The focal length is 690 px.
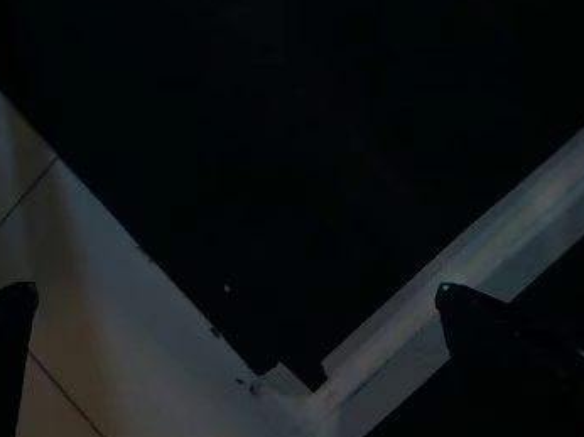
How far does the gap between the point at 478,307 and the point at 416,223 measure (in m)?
0.441

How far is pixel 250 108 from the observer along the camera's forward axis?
0.573 meters

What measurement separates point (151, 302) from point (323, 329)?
155 millimetres

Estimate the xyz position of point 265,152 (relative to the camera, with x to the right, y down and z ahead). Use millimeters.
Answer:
(-22, -55, 571)

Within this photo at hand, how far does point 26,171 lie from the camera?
0.627 m

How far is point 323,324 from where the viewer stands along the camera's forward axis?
0.567 metres

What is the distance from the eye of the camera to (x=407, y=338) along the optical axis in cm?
55.3

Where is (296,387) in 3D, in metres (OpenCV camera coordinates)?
(0.003, 0.143, 0.575)

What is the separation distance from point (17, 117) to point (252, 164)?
0.796ft

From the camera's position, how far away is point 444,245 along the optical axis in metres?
0.545

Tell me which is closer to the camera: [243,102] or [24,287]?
[24,287]

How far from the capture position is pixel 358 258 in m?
0.557

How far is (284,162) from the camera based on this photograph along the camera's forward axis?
56.7cm

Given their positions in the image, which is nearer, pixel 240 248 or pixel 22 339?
pixel 22 339

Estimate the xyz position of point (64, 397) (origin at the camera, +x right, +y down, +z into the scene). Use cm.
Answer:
(-21.5, 17.1, 62.2)

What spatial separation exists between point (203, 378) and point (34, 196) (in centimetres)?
23.6

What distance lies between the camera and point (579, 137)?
52.9cm

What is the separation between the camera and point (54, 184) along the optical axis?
2.029 ft

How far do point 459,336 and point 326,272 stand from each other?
0.452 m

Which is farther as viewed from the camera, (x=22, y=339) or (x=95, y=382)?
(x=95, y=382)

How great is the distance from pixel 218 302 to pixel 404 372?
6.47 inches
